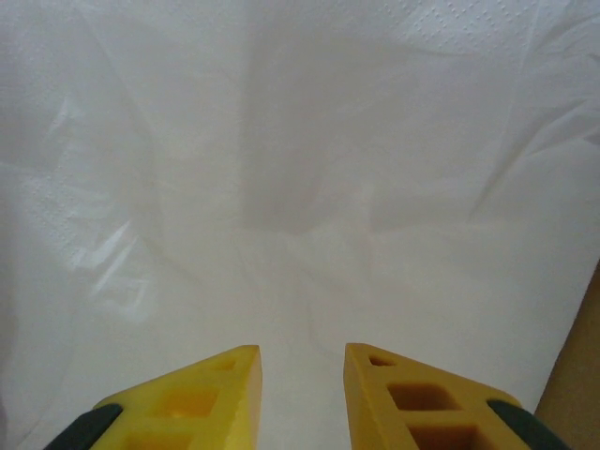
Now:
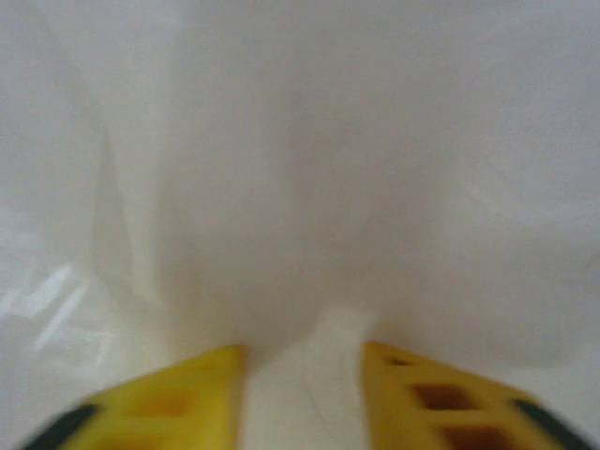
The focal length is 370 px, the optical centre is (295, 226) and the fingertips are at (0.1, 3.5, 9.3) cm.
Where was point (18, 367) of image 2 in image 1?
[81, 305]
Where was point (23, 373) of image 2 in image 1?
[85, 310]
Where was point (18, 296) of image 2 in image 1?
[86, 253]
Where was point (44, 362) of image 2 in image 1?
[99, 301]
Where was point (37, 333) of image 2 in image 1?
[96, 279]
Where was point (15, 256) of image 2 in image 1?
[87, 224]
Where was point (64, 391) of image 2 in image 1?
[113, 323]
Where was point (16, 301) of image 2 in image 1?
[84, 257]
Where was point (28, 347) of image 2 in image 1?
[89, 290]
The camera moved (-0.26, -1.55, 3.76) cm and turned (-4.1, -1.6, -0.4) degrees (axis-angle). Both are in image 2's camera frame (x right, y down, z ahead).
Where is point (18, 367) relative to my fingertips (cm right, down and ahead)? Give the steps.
In image 1: (81, 305)
Lens distortion: small
Without the rotation = (81, 305) rotated by (4.1, 1.6, 0.4) degrees = (97, 275)
Disparity in y = 275 − 367 = -92 px
Pixels from centre = 275 − 226 = 49 px
Depth = (focal length × move down − pixels from centre × move ahead) ÷ disparity = (370 × (-1.55) − 49 × 3.76) ÷ (-92) = (-573.5 − 184.24) ÷ (-92) = -757.74 ÷ (-92) = 8.2 cm
Right of the camera = (x − centre x) × depth ÷ focal length = (18 − 295) × 8.2 ÷ 370 = -6.1 cm
Down from the camera = (y − centre y) × depth ÷ focal length = (367 − 226) × 8.2 ÷ 370 = 3.1 cm
Offset = (right, down, depth) − fingertips = (-6.1, 3.1, 8.2) − (0.1, 3.5, 9.3) = (-6.2, -0.4, -1.1) cm
Is that point where the fingertips would close? no
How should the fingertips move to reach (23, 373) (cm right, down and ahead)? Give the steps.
In image 1: (85, 310)
Lens distortion: small
Without the rotation = (85, 310) rotated by (4.1, 1.6, 0.4) degrees = (101, 280)
Disparity in y = 280 − 373 = -93 px
Pixels from centre = 280 − 226 = 54 px
Depth = (focal length × move down − pixels from centre × move ahead) ÷ disparity = (370 × (-1.55) − 54 × 3.76) ÷ (-93) = (-573.5 − 203.04) ÷ (-93) = -776.54 ÷ (-93) = 8.3 cm
Right of the camera = (x − centre x) × depth ÷ focal length = (23 − 295) × 8.3 ÷ 370 = -6.1 cm
Down from the camera = (y − centre y) × depth ÷ focal length = (373 − 226) × 8.3 ÷ 370 = 3.3 cm
Offset = (right, down, depth) − fingertips = (-6.1, 3.3, 8.3) − (0.1, 3.5, 9.3) = (-6.2, -0.2, -1.0) cm
Is that point where the fingertips would close? no
